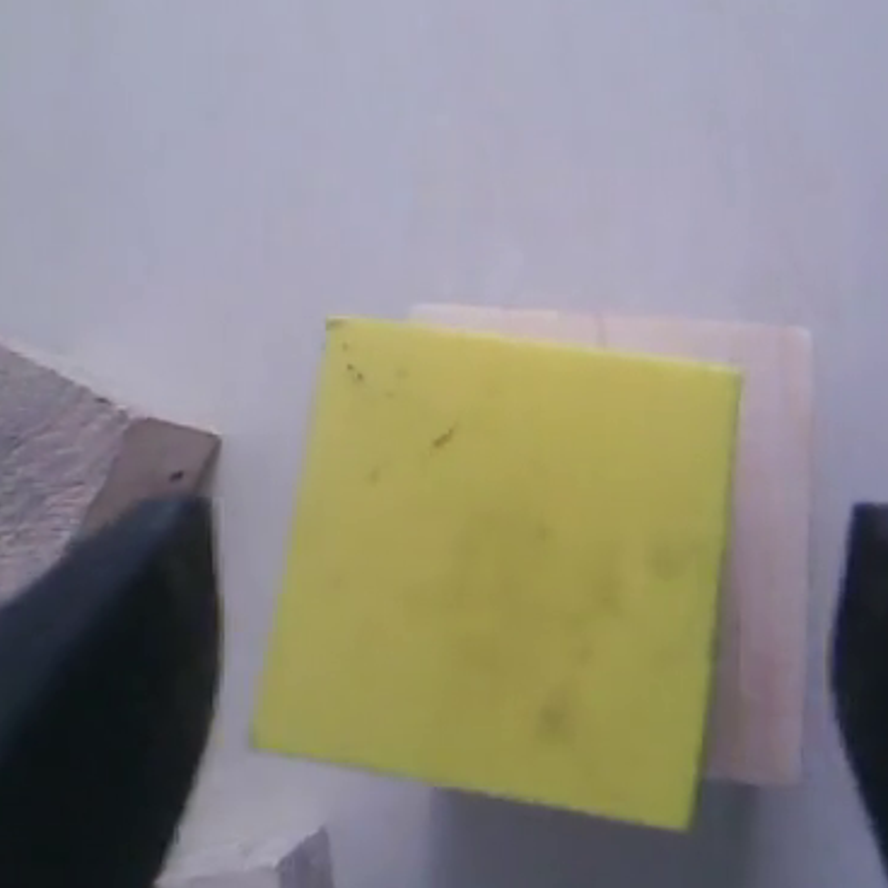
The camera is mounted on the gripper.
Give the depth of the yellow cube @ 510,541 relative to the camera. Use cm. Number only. 15.8
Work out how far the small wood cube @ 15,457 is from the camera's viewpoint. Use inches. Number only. 10.3
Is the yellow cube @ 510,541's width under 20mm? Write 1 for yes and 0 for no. 0
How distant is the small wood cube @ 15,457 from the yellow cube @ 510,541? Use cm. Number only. 15.2
